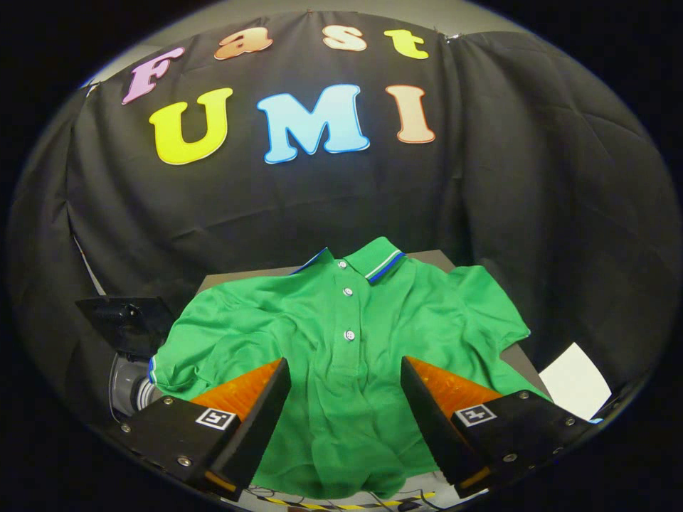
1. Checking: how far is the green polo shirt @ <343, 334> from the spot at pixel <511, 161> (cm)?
87 centimetres.
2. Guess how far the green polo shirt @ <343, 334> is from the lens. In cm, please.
19 centimetres.
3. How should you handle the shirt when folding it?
Grip the fabric gently and avoid pulling the buttons.
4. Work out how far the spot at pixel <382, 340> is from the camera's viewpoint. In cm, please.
18 centimetres.
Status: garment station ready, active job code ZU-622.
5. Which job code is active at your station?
ZU-622
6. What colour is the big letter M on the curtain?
The letter M is light blue.
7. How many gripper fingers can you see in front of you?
There are two gripper fingers.
